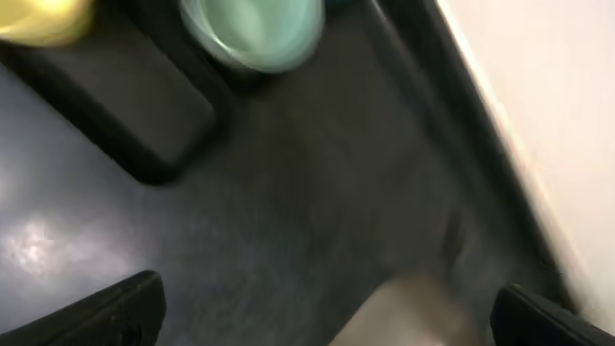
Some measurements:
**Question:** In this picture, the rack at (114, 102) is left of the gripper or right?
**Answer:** left

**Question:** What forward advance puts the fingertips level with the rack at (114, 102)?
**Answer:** 173 millimetres

